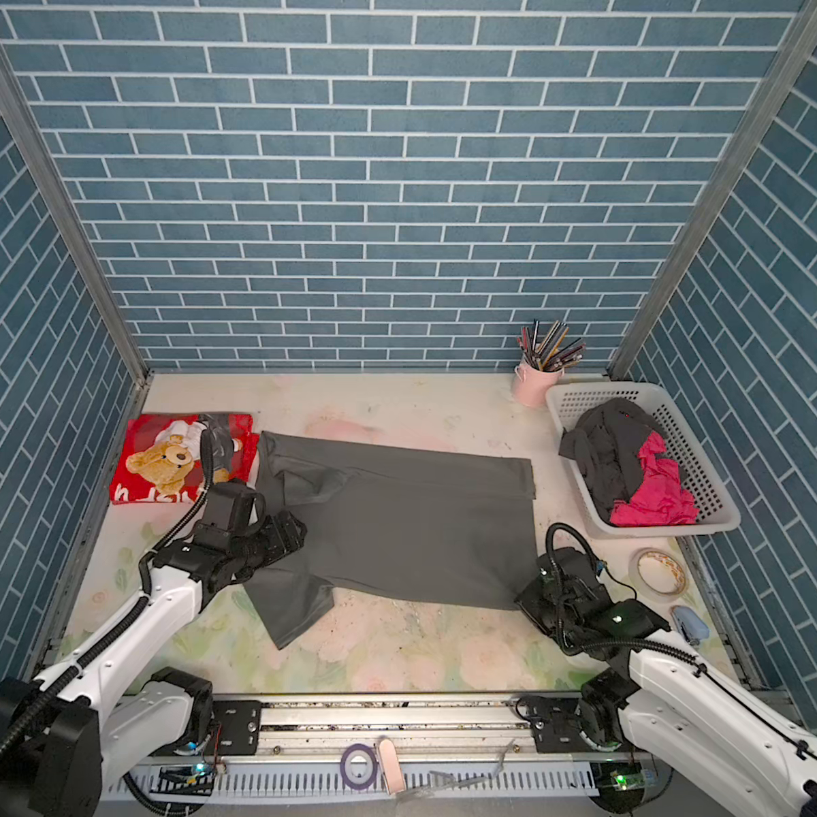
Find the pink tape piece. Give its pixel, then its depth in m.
(392, 771), 0.693 m
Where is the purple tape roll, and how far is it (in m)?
(357, 746), 0.742 m
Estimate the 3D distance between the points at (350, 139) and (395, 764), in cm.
96.9
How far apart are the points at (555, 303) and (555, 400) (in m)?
0.233
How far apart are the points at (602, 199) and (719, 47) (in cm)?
25.4
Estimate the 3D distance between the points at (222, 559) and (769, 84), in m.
1.080
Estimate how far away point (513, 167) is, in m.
0.891
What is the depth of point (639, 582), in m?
0.889
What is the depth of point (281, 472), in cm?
102.2
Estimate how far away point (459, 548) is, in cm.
93.6
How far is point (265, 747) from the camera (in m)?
0.745
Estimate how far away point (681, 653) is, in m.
0.539
